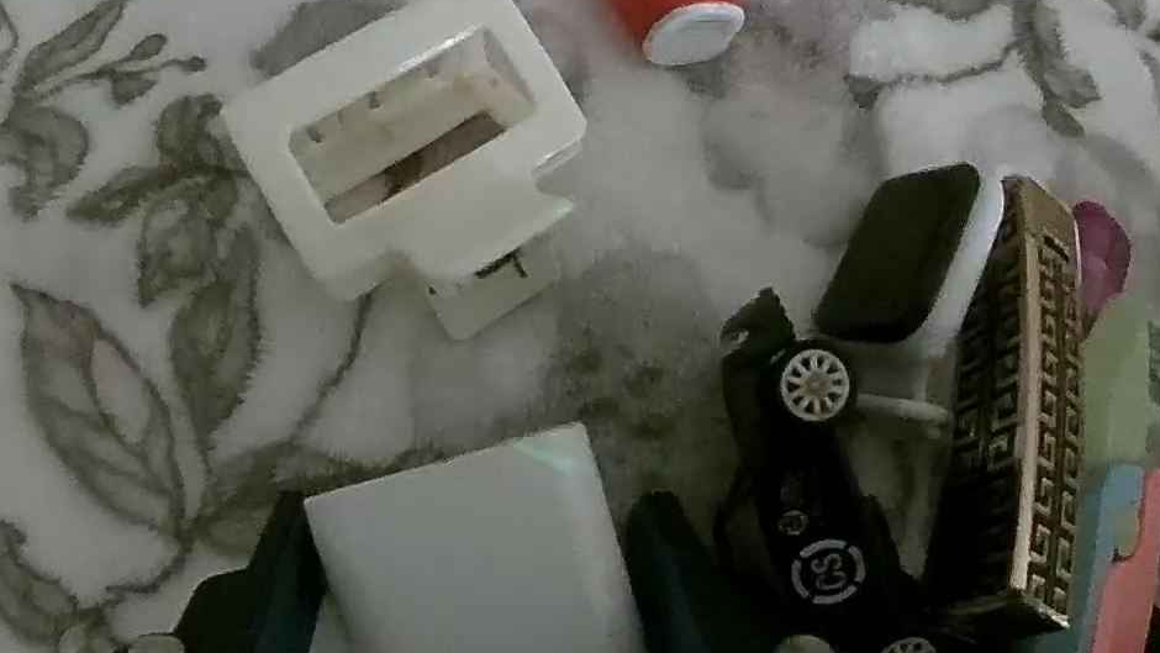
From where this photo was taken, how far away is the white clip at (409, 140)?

14.1 cm.

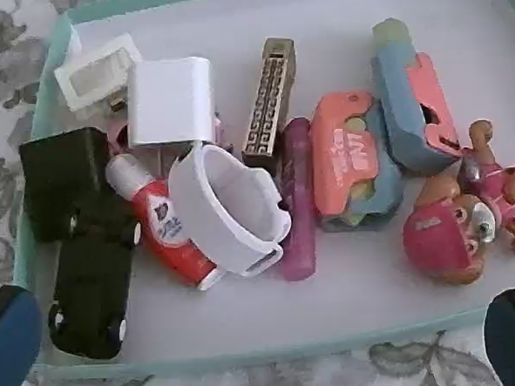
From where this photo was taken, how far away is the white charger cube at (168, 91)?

25.8 cm.

